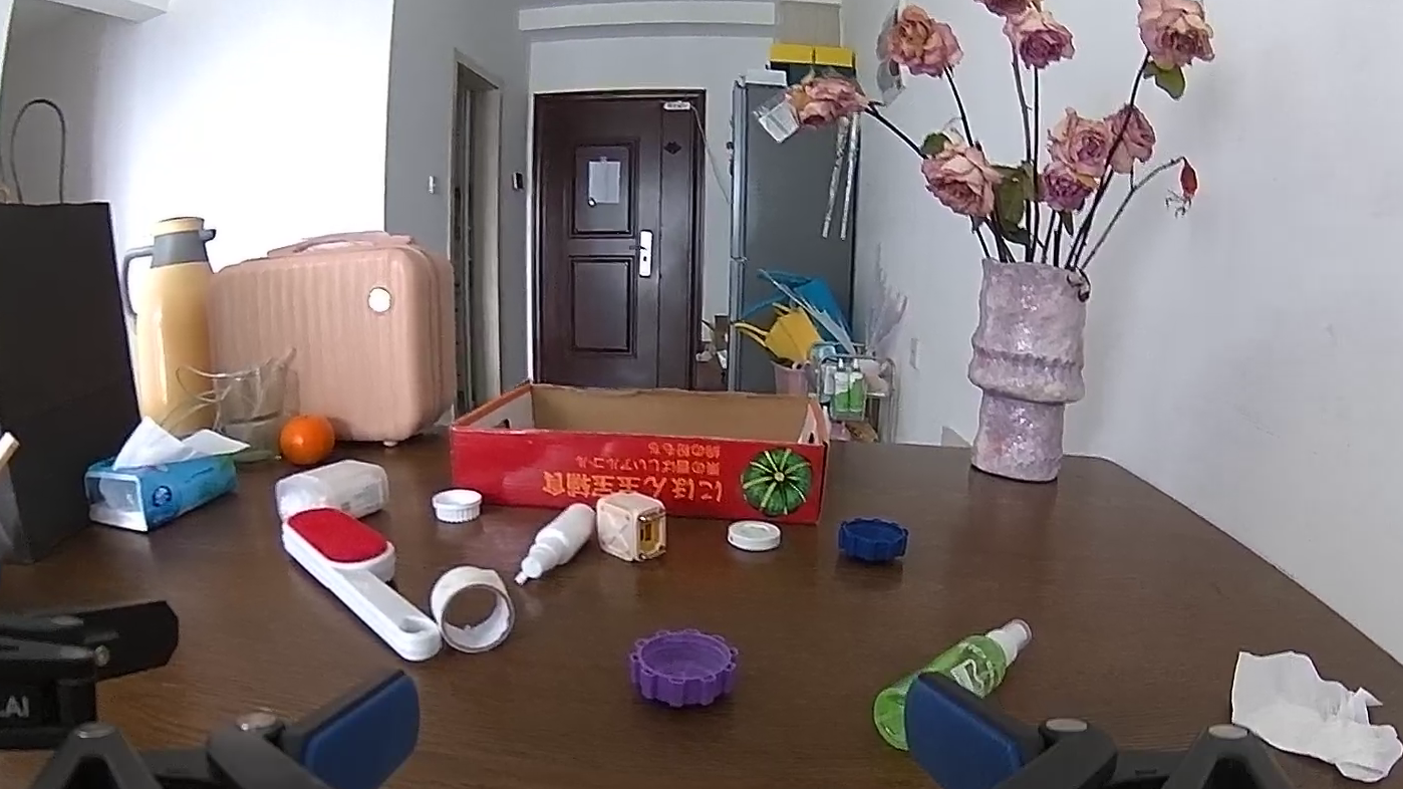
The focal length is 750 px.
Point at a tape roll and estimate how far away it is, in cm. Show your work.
Position in the image: (486, 634)
Edge pixels: (453, 568), (490, 648)
Apparent size = √((490 − 453)² + (648 − 568)²) = 88 px
True size ≈ 5.1 cm
Distance from the camera = focal length × true size / apparent size = 750 × 5.1 / 88 = 43.5 cm
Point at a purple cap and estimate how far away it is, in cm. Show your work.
Position in the image: (680, 666)
Edge pixels: (630, 671), (736, 664)
Apparent size = √((736 − 630)² + (671 − 664)²) = 106 px
True size ≈ 5.3 cm
Distance from the camera = focal length × true size / apparent size = 750 × 5.3 / 106 = 37.5 cm
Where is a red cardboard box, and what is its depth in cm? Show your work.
Position in the image: (709, 453)
Edge pixels: (451, 438), (825, 461)
Apparent size = √((825 − 451)² + (461 − 438)²) = 375 px
True size ≈ 32.0 cm
Distance from the camera = focal length × true size / apparent size = 750 × 32.0 / 375 = 64.0 cm
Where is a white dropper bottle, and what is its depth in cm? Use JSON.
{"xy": [569, 530], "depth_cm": 53.2}
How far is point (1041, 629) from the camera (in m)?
0.44
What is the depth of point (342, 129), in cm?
266.3
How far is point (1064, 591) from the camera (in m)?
0.50
